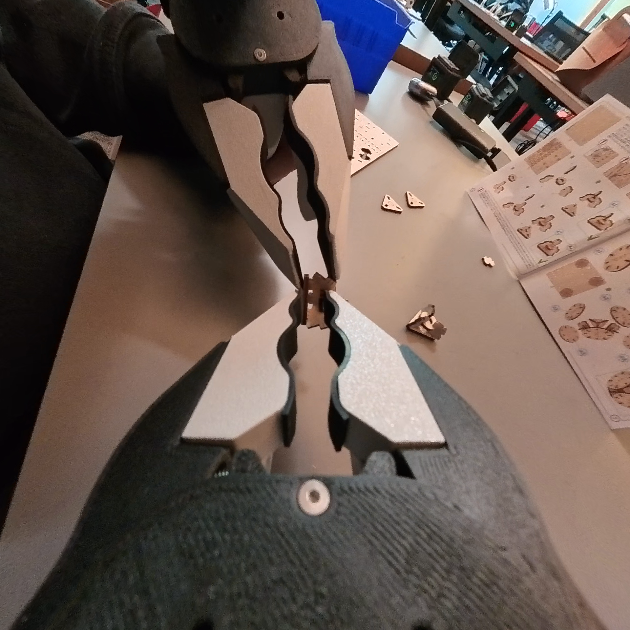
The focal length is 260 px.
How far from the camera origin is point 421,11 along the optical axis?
10.807 feet

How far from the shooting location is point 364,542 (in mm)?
44

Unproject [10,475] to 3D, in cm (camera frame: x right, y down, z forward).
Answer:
(-13.4, 7.1, 11.6)

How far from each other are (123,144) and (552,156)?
0.498m

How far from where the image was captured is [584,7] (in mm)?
3969

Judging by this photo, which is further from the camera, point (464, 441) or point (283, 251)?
point (283, 251)

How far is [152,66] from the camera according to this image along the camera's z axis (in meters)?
0.188

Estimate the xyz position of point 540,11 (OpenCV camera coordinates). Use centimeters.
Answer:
(349.3, -469.1, 408.7)

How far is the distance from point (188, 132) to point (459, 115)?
602 millimetres

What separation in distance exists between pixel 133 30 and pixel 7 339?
22.0 cm

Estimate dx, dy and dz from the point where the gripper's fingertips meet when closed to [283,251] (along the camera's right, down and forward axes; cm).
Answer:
(-1.7, -2.0, -1.0)

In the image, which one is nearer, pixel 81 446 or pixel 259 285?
pixel 81 446

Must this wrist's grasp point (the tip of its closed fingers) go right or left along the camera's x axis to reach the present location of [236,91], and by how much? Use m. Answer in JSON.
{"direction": "left", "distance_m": 0.039}

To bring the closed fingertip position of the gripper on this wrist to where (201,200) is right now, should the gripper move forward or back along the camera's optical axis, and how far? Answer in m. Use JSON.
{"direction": "forward", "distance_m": 0.066}

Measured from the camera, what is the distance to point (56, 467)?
0.115m

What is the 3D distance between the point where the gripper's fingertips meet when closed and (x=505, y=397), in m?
0.205

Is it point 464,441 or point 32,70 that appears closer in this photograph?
point 464,441

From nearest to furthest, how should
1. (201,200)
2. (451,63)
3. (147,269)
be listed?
(147,269) → (201,200) → (451,63)

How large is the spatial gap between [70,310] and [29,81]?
187mm

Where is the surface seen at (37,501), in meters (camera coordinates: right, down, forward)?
(-0.114, 0.077, 0.109)

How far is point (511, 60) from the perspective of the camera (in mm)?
1794

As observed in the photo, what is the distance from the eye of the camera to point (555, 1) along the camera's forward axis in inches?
158.44

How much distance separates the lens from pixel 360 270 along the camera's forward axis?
24.6 cm

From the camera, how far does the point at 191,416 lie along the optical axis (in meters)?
0.069

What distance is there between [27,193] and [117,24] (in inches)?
5.36

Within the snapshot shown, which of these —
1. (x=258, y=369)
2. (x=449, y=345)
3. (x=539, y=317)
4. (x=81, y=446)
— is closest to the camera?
(x=258, y=369)

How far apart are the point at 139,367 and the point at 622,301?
433 mm
